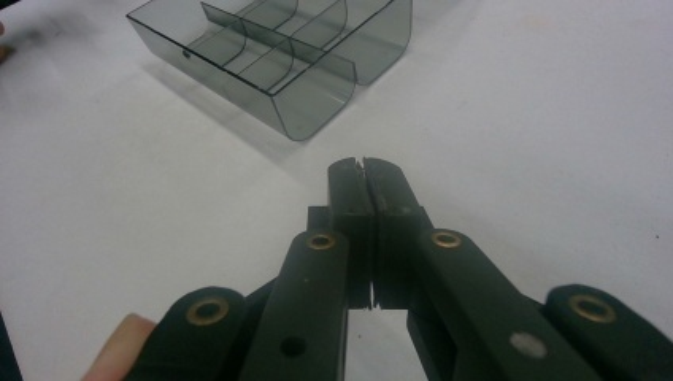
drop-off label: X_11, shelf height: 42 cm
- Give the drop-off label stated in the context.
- X_11
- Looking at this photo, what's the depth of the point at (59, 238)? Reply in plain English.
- 20.5 cm.
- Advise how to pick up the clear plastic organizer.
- Grip a thin wall gently.
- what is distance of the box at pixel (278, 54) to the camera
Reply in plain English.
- Around 26.0 cm.
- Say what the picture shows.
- A closed black gripper points toward a transparent, divided plastic container on a white surface, with part of a person's finger at the lower left.
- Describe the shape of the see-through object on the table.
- It is an open, roughly rectangular tray with rounded lower edges and several divided compartments.
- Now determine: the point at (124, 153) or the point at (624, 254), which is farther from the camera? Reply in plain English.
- The farther one is the point at (124, 153).
